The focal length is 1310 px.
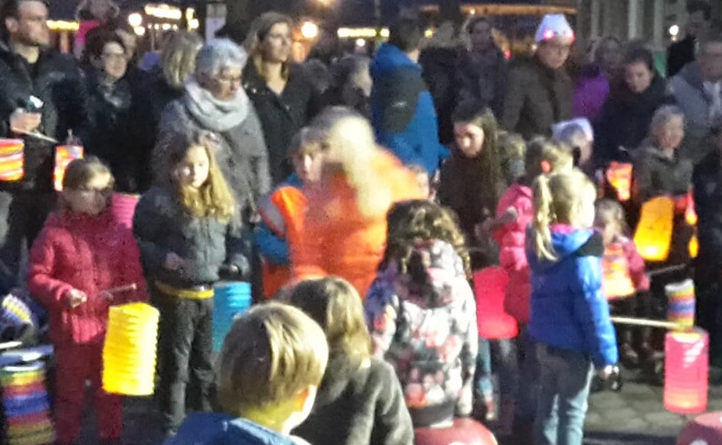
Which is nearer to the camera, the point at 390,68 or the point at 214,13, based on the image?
the point at 390,68

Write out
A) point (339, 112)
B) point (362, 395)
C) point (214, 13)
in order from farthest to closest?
point (214, 13), point (339, 112), point (362, 395)

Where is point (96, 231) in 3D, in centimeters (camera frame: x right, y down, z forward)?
(-127, 5, 632)

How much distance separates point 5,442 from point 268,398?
14.5 ft

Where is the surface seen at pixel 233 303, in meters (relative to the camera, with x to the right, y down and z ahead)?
(-0.62, 0.40, 6.40)

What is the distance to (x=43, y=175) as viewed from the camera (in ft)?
25.7

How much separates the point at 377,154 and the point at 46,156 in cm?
248

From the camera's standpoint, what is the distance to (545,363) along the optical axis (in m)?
5.96

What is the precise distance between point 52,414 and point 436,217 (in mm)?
2587

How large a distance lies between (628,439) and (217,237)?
254cm

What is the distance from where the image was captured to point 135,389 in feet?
19.2

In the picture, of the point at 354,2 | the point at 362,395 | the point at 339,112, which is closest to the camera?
the point at 362,395

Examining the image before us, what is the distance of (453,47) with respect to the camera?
11.8m

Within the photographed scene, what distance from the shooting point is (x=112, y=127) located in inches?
323

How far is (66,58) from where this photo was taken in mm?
8106

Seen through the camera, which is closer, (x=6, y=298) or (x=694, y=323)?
(x=6, y=298)

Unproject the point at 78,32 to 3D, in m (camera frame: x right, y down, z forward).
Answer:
(-2.27, -1.53, 10.62)

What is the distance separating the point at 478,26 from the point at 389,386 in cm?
692

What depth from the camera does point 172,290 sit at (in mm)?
6324

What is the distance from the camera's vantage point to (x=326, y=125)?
20.3 feet

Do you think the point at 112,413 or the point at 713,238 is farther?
the point at 713,238

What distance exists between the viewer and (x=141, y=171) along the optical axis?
834cm

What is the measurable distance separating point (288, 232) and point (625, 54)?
4326mm
